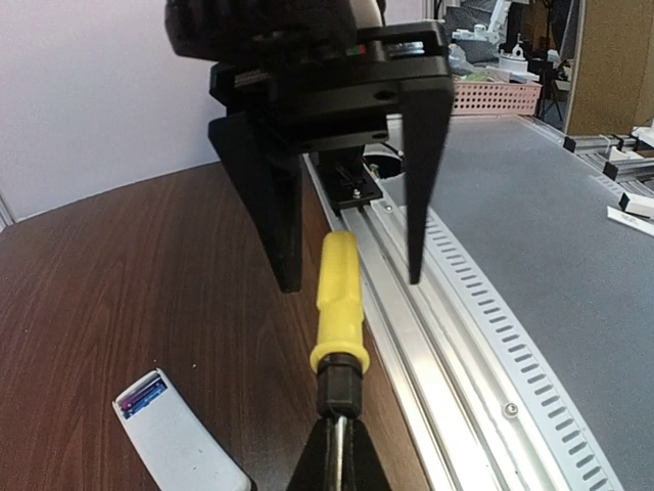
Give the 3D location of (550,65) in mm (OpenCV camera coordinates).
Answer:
(2659, -2351, 3251)

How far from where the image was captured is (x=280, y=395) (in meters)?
0.244

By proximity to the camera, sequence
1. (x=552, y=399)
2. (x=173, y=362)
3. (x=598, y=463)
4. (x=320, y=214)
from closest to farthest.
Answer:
1. (x=598, y=463)
2. (x=552, y=399)
3. (x=173, y=362)
4. (x=320, y=214)

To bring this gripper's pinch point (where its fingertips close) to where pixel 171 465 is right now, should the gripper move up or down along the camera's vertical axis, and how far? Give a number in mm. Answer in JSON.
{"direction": "down", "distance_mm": 88}

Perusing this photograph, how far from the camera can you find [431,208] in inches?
16.42

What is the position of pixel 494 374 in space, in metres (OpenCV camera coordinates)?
(0.123, 0.092, 0.237)

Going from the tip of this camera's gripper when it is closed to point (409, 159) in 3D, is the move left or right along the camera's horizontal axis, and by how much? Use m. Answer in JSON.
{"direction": "right", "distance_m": 0.025}

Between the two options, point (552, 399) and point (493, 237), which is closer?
point (552, 399)

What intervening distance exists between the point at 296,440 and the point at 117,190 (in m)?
0.583

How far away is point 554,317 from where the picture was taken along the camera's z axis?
27.0 centimetres

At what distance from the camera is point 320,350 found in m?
0.103

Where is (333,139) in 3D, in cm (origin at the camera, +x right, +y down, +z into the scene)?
(-0.1, -5.8, 16.4)

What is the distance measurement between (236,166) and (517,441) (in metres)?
0.242

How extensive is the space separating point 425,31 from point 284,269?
0.113 metres

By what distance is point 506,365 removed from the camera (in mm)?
242

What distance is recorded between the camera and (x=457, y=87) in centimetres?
65.3

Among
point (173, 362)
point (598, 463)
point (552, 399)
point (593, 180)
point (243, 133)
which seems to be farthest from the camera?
point (593, 180)

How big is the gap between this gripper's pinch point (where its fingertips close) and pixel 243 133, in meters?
0.111

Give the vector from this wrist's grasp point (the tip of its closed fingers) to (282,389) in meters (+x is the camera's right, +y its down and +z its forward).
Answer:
(-0.042, 0.049, 0.155)

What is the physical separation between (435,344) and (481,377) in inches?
1.88

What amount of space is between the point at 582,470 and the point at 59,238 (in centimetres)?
72.3

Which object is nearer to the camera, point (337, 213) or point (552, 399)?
point (552, 399)

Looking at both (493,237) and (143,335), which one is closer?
(143,335)

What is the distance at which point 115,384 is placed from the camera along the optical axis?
0.824 ft

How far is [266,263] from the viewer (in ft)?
1.191

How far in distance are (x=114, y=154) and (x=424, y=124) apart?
68.1cm

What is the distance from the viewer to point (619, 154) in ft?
1.659
